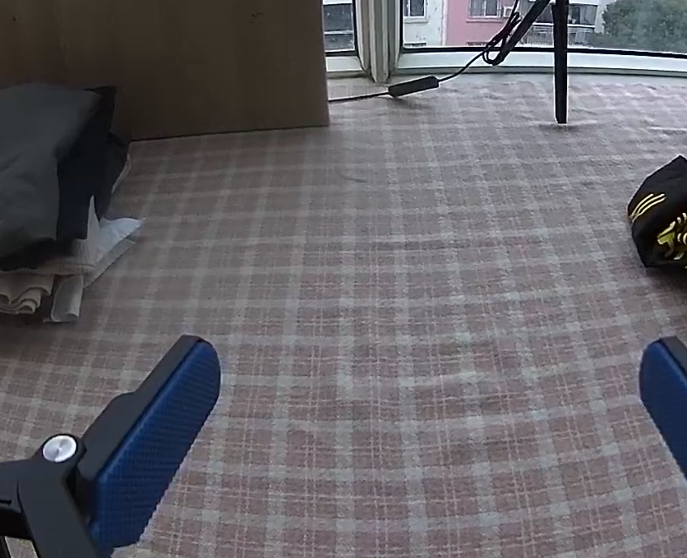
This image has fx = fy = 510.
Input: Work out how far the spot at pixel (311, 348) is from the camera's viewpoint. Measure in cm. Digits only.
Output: 41.0
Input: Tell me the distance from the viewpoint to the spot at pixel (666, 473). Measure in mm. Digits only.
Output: 294
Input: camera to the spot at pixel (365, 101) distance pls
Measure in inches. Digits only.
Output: 25.9
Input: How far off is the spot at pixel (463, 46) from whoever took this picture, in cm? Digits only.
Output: 70.3
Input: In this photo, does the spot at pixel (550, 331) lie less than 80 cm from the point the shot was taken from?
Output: yes
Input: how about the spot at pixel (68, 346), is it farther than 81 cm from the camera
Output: no
